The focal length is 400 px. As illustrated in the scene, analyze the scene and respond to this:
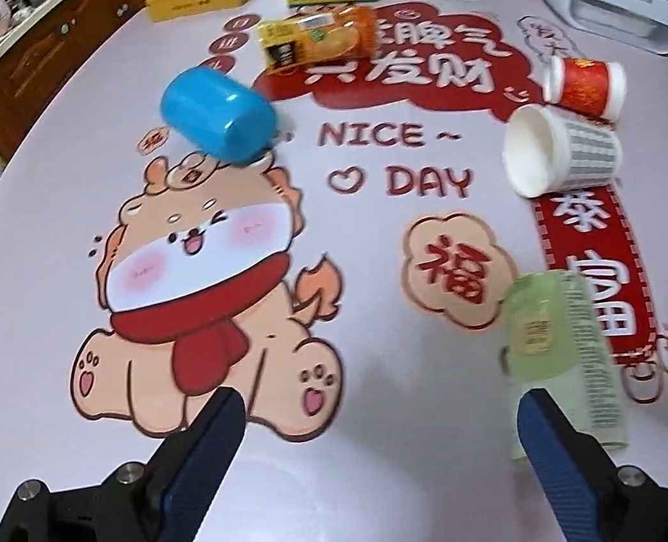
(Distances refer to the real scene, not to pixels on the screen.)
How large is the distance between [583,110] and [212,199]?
37.0cm

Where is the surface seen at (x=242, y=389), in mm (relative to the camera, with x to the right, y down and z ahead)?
(-58, 72, 233)

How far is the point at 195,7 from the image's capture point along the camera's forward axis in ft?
1.721

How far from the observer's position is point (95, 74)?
476 mm

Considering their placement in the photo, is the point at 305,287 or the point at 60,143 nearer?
the point at 305,287

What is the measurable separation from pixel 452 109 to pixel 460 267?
17.9cm

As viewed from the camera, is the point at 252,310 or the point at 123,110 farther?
the point at 123,110

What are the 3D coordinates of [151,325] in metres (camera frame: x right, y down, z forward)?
(-0.131, 0.037, 0.259)

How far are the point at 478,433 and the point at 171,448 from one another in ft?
0.601

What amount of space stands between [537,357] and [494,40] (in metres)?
0.436

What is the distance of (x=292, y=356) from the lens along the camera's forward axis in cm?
24.1

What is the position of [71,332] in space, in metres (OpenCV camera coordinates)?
(-0.211, 0.045, 0.263)

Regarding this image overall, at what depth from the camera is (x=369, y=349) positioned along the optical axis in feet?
0.783

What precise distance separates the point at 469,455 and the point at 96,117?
526 mm

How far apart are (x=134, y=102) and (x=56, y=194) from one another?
146 mm

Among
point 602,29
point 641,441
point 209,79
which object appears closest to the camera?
point 641,441

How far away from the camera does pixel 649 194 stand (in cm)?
28.4

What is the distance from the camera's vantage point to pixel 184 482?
0.245 ft

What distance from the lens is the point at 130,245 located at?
29.7cm

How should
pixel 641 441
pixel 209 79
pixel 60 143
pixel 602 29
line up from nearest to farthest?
1. pixel 641 441
2. pixel 209 79
3. pixel 60 143
4. pixel 602 29

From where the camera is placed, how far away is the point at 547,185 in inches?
9.90

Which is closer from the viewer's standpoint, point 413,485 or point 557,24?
point 413,485

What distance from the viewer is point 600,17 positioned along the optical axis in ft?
1.388
